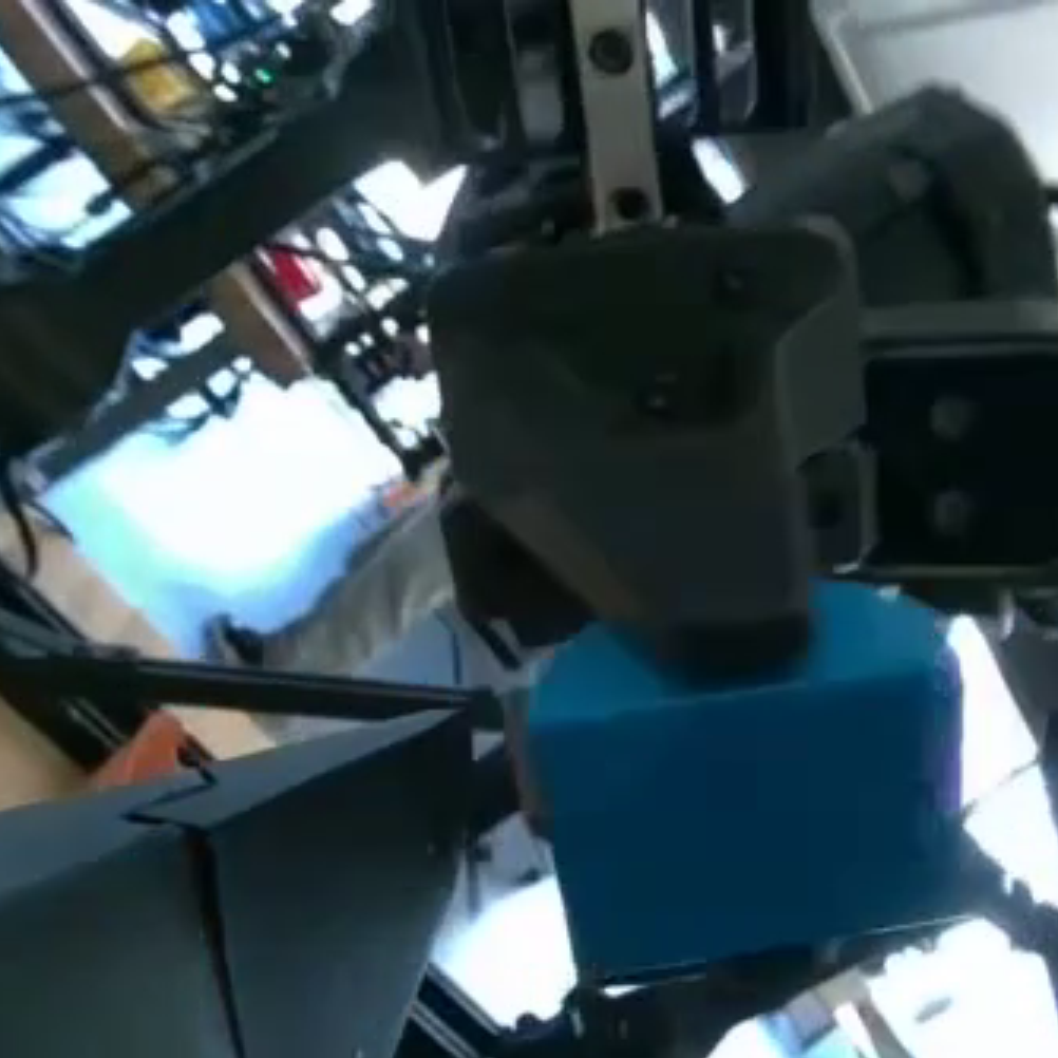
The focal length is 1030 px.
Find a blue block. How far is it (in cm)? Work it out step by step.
Location: (752, 803)
Opposite edges: (549, 816), (957, 737)
Apparent span = √((957 - 549)² + (816 - 737)²) = 416 px
Real span ≈ 3.9 cm
Distance = focal length · real span / apparent span = 1030 · 3.9 / 416 = 9.7 cm
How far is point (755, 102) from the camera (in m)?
0.17
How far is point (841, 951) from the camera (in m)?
0.10
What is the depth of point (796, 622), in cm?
10.0
